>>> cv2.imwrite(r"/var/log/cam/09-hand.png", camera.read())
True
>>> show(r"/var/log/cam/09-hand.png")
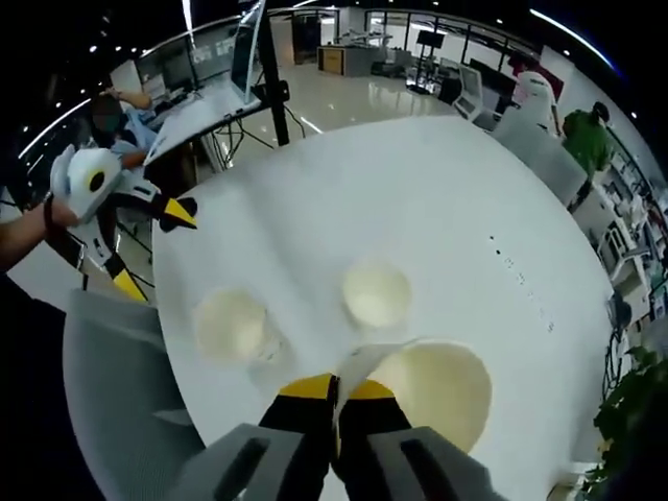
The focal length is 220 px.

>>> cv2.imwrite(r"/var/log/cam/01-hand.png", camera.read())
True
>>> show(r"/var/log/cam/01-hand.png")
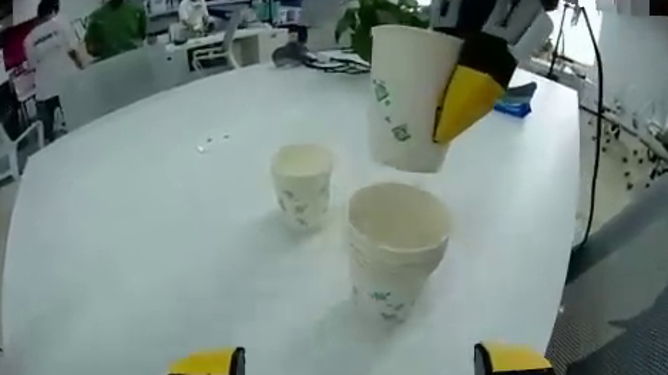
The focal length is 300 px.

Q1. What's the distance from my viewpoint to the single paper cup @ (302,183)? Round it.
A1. Around 0.30 m.

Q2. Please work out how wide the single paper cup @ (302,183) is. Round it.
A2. Around 0.06 m.

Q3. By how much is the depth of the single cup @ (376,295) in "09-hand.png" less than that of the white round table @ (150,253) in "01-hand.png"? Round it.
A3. 0.08 m.

